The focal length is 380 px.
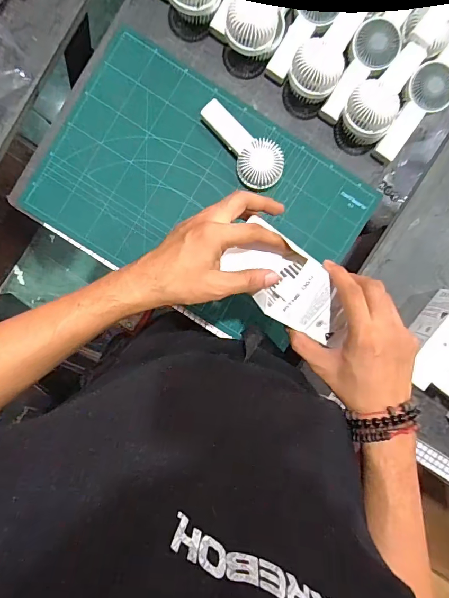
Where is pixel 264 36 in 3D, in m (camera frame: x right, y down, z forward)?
(0.052, -0.338, 0.493)

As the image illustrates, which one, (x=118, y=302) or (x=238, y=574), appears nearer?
(x=238, y=574)

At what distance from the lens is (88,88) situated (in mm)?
550

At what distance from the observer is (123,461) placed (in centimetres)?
29.1

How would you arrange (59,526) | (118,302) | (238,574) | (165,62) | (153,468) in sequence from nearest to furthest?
1. (238,574)
2. (59,526)
3. (153,468)
4. (118,302)
5. (165,62)

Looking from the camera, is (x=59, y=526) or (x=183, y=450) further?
(x=183, y=450)

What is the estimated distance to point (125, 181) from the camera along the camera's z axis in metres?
0.563

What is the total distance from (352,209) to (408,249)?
0.107 m

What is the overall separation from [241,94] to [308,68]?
4.47 inches

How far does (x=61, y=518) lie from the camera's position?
0.837 feet

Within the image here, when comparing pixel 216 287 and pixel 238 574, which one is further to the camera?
pixel 216 287

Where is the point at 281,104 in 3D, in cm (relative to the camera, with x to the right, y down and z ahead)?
(8.5, -28.7, 56.4)

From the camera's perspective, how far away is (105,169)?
22.08 inches

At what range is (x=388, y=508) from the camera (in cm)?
34.2

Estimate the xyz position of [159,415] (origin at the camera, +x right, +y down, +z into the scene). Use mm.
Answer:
(-53, 96, 313)

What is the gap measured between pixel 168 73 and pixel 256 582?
1.963 ft

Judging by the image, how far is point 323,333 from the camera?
16.93 inches

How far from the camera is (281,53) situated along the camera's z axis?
1.720ft

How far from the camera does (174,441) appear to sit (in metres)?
0.312

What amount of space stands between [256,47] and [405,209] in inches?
12.31

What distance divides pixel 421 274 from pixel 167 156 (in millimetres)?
424

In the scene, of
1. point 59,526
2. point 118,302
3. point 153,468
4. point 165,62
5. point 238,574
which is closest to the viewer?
point 238,574

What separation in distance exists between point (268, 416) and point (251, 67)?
1.588ft
